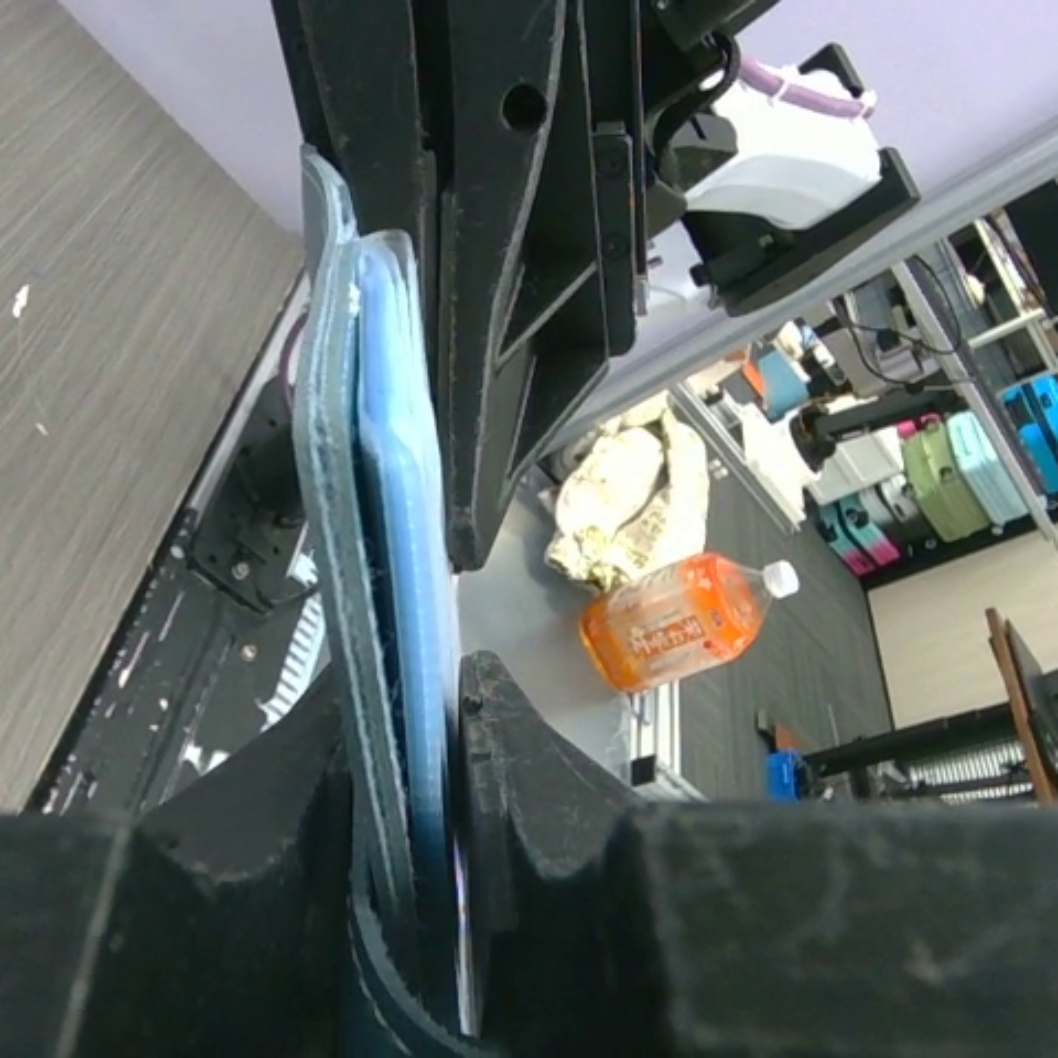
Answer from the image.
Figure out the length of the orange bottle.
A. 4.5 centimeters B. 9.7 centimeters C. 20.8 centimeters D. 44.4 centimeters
C
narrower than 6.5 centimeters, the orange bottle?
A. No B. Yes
A
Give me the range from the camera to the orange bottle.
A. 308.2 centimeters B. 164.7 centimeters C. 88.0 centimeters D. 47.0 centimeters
C
